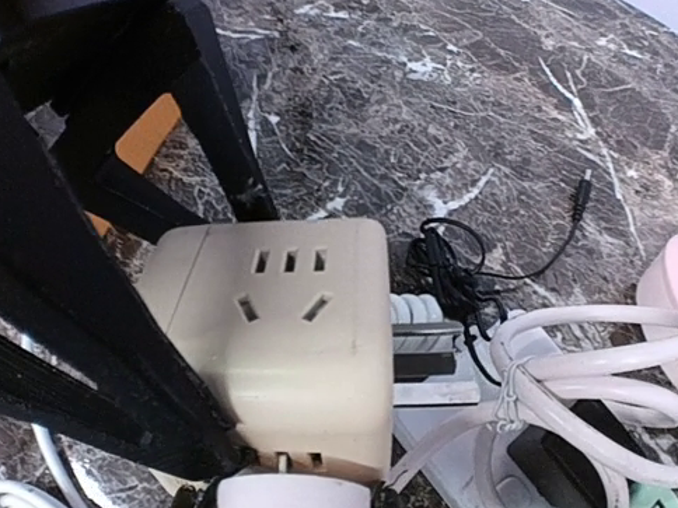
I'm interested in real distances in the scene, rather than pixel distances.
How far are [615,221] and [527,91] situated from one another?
0.363 ft

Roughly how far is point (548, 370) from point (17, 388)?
0.427ft

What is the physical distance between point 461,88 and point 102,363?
303 millimetres

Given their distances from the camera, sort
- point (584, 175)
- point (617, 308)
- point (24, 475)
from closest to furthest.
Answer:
point (617, 308), point (24, 475), point (584, 175)

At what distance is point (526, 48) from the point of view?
32.9cm

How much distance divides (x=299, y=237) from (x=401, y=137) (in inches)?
7.97

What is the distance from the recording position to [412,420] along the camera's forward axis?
193mm

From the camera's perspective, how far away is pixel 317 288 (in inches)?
3.57

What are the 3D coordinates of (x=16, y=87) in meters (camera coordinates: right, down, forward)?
(-0.059, -0.031, 0.071)

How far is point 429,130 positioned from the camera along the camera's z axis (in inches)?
11.44

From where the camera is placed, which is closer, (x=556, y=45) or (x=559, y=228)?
(x=559, y=228)

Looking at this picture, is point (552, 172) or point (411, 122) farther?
point (411, 122)

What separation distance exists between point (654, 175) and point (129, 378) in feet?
1.079

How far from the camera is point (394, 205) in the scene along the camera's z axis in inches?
10.46

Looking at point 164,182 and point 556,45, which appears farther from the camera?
point 556,45

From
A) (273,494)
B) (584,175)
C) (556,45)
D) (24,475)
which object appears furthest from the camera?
(556,45)

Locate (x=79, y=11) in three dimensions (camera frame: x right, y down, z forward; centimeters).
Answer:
(-4.1, -4.0, 6.3)

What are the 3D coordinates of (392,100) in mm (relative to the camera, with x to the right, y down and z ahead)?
(36, -101, 304)

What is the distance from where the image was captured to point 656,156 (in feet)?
0.919

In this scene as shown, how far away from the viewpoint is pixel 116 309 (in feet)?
0.191

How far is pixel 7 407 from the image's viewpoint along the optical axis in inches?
2.68

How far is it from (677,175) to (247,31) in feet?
1.099

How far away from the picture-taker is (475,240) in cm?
25.4
